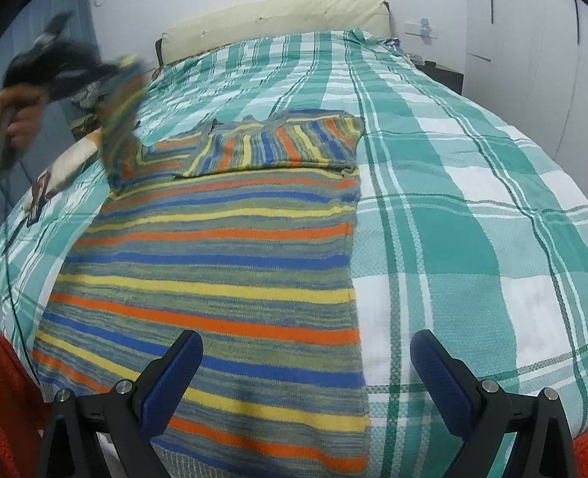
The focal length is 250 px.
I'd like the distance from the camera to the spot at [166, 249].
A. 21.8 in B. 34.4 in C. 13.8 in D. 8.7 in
D. 8.7 in
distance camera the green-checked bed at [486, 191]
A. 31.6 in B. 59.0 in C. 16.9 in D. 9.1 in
D. 9.1 in
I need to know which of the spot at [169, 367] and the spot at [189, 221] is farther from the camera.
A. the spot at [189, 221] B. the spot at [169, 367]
A. the spot at [189, 221]
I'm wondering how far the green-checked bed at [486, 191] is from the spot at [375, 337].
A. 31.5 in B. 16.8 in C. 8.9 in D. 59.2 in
C. 8.9 in
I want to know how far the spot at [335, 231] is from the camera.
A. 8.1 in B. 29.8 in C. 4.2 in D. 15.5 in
A. 8.1 in
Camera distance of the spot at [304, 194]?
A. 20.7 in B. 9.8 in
B. 9.8 in
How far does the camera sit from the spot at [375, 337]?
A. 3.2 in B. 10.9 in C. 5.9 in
C. 5.9 in
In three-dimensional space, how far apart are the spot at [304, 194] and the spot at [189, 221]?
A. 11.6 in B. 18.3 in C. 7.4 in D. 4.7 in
D. 4.7 in
